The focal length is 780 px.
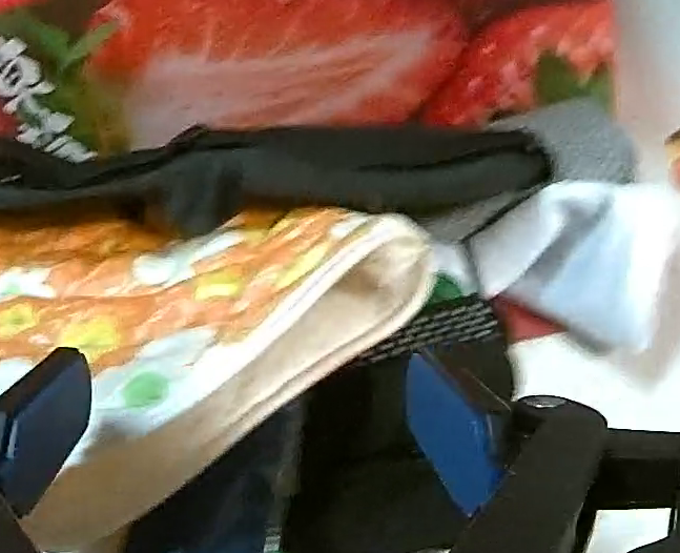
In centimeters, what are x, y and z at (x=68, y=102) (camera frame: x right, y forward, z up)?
(-11.7, 31.9, 7.4)

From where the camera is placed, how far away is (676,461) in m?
0.083

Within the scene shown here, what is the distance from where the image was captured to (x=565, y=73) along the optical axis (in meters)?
0.306

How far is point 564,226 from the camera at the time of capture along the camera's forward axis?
26.7 cm

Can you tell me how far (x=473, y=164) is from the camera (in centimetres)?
28.3

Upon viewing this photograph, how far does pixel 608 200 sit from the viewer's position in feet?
0.851

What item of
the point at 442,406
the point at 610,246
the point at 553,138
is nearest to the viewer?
the point at 442,406

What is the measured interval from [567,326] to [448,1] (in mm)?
128

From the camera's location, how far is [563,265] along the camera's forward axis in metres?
0.269

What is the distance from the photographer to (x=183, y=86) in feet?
1.024

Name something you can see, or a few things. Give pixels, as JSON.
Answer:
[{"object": "orange floral cloth", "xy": [179, 295]}]

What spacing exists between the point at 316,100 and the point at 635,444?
251 mm

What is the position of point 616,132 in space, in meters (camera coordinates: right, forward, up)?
(0.108, 0.288, 0.053)

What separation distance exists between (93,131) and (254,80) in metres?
0.081

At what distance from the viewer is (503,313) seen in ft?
0.939

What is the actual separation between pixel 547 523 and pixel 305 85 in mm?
263

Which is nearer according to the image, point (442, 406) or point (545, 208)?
point (442, 406)

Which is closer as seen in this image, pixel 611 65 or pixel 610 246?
pixel 610 246
